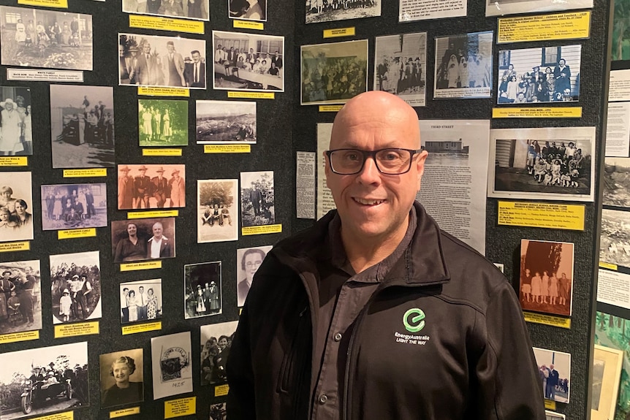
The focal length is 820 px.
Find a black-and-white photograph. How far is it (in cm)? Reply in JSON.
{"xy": [542, 163], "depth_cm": 223.0}
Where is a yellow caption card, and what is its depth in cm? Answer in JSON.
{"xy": [544, 27], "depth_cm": 219.9}
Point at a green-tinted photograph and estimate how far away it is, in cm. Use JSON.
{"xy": [162, 123], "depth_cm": 243.8}
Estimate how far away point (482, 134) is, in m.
2.31
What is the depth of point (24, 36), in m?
2.23
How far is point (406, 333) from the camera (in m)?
1.89
